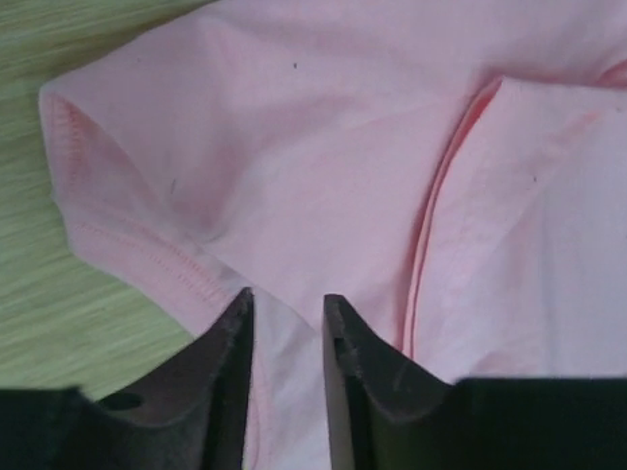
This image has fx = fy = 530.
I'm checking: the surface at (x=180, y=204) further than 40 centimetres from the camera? No.
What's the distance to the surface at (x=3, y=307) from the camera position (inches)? I'd estimate 7.2 inches.
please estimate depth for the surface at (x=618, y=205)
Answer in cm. I'd say 29.0 centimetres.
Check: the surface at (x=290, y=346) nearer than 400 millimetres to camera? Yes.
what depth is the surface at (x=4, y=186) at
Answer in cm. About 16.6 centimetres from the camera.
